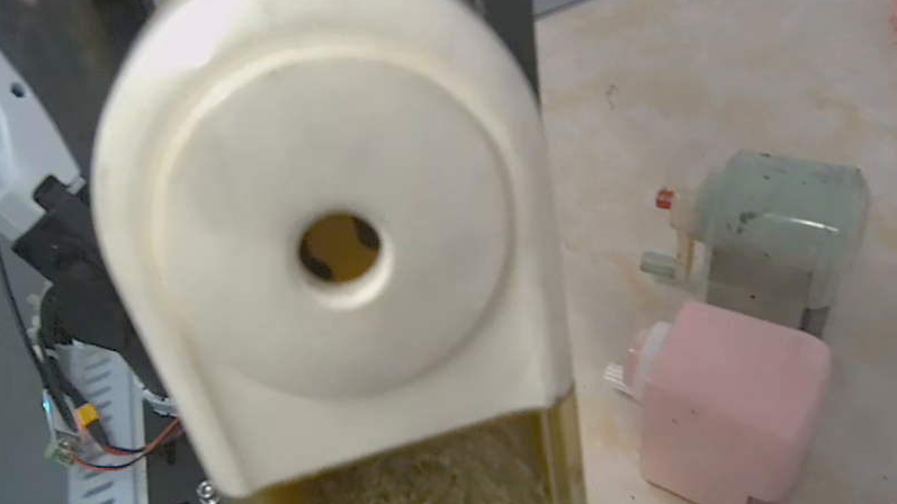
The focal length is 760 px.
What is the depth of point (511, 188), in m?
0.078
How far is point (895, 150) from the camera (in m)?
0.448
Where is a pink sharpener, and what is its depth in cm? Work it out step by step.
Location: (721, 375)
Endpoints: (682, 496), (735, 312)
Span in the image = sqrt((735 - 682)**2 + (496 - 312)**2) = 191 px
True span ~ 8.1 cm
Distance from the camera = focal length * true span / span in the image = 760 * 8.1 / 191 = 32.2 cm
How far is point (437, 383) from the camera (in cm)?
9.1
